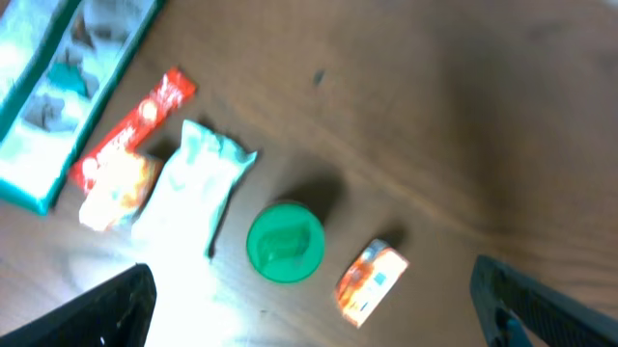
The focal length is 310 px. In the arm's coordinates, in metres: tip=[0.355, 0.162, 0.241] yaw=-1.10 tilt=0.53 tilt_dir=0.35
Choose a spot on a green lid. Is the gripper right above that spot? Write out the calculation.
Green lid: at (286, 232)
Spot straight below the gripper: (292, 234)
Error right in the picture ≈ -0.005 m
Error up in the picture ≈ 0.001 m
Picture right, in the arm's axes = (cos(yaw), sin(yaw)) = (cos(-1.10), sin(-1.10)) = (0.454, -0.891)
Picture up, in the arm's axes = (-sin(yaw), cos(yaw)) = (0.891, 0.454)
Move = error right × picture right + error up × picture up = -0.005 × (0.454, -0.891) + 0.001 × (0.891, 0.454) = (-0.001, 0.005) m
Goal = tip + move = (0.355, 0.162) + (-0.001, 0.005) = (0.354, 0.167) m
Length of the move = √((-0.001)² + 0.005²) = 0.005 m
Lined up (within 0.02 m)? 0.005 < 0.02, so yes
